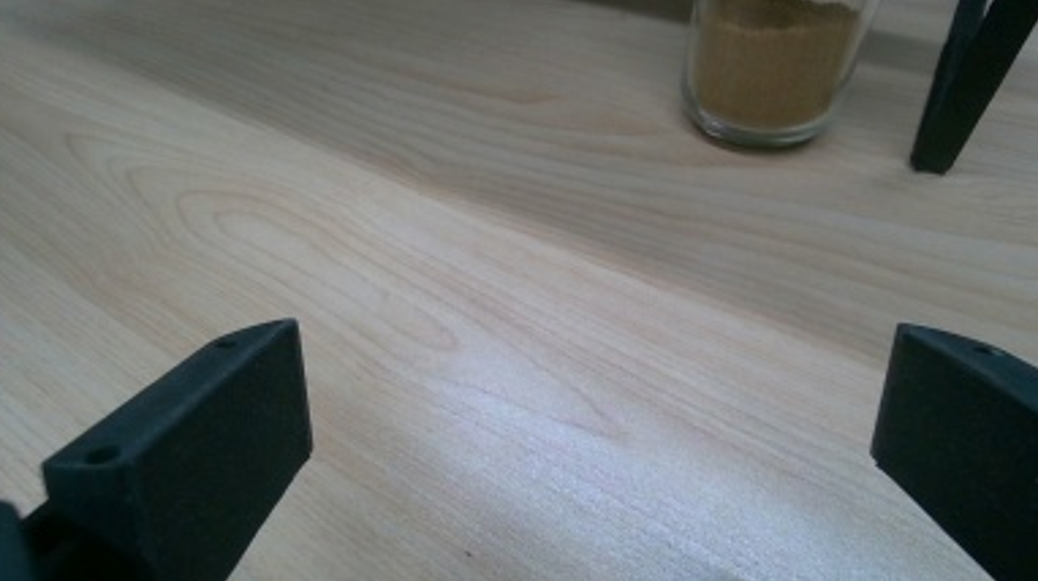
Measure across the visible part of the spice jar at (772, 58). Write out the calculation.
Real size ≈ 8.0 cm
Endpoints: (688, 58), (854, 58)
Apparent size = 854 − 688 = 166 px
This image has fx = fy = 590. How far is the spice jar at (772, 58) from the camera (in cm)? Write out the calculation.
Distance from the camera = focal length × real size / apparent size = 590 × 8.0 / 166 = 28.4 cm
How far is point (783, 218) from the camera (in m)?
0.280
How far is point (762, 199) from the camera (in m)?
0.290
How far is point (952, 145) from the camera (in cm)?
28.8
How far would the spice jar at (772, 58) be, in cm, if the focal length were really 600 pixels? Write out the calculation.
Distance from the camera = focal length × real size / apparent size = 600 × 8.0 / 166 = 28.9 cm
